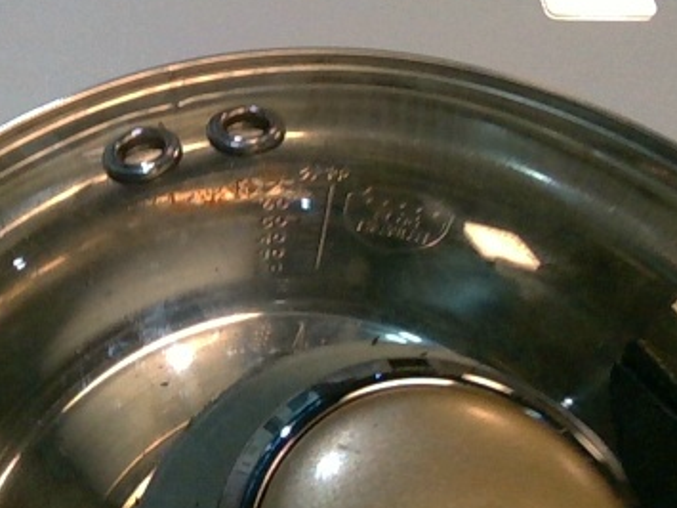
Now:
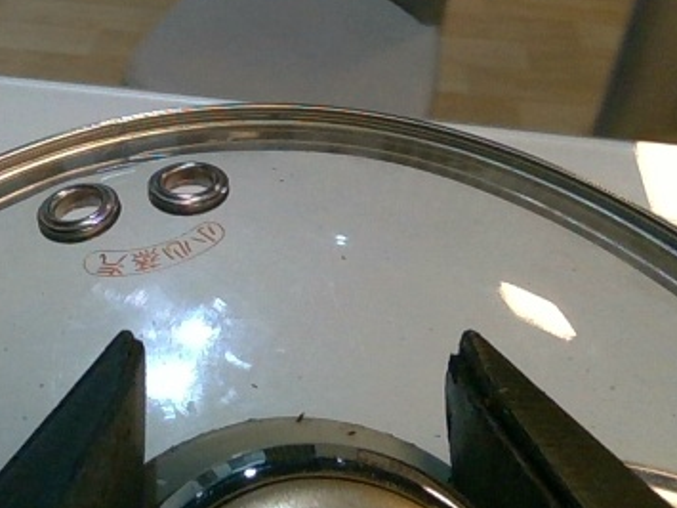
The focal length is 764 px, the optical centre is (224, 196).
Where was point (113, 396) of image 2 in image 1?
on the gripper
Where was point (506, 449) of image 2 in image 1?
on the gripper
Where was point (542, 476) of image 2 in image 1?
on the gripper
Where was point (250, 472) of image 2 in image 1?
moved
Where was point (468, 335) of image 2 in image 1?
on the gripper
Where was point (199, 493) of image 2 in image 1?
on the gripper
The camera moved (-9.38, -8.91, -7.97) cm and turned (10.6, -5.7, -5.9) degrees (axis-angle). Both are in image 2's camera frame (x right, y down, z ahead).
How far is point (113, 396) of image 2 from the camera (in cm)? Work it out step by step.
Same point in image 1: it moves with the camera, so can't triangulate
Estimated depth ≈ 8.3 cm
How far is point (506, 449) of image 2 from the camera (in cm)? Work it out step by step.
Same point in image 1: it moves with the camera, so can't triangulate
Estimated depth ≈ 8.0 cm
